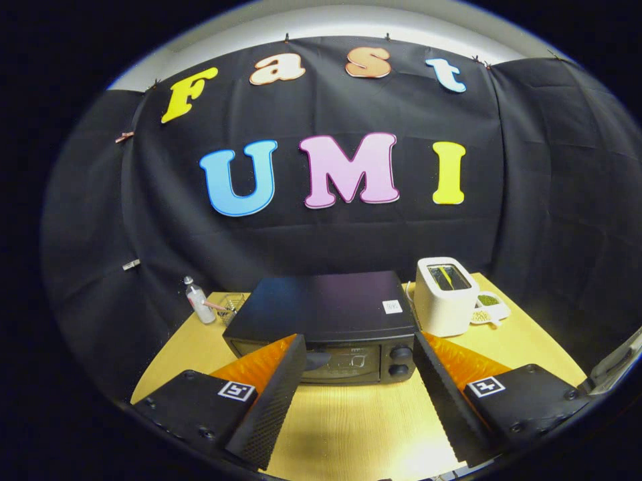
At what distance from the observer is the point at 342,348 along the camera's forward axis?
29.3 centimetres

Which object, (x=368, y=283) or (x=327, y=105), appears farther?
(x=327, y=105)

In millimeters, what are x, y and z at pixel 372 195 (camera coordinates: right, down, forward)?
(201, -208, 837)

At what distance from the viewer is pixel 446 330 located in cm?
43.2

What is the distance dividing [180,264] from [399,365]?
38.34 inches

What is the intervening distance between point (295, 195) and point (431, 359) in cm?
80.8

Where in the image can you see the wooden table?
(349, 427)

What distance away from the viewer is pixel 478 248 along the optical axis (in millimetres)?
893

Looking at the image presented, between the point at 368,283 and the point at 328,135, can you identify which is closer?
the point at 368,283

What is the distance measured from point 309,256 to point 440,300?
0.578 m

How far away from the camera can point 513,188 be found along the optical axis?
28.46 inches

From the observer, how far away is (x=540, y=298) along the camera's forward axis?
593mm

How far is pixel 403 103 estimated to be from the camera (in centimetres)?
71.6

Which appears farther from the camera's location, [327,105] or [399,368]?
[327,105]

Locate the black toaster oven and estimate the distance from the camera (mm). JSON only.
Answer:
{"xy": [322, 324], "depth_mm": 329}

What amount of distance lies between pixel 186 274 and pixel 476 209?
141.2cm

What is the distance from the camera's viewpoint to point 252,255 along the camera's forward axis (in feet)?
2.937

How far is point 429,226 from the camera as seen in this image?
0.860m

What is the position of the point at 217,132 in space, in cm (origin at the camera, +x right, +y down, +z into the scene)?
(-45.8, -51.6, 74.0)
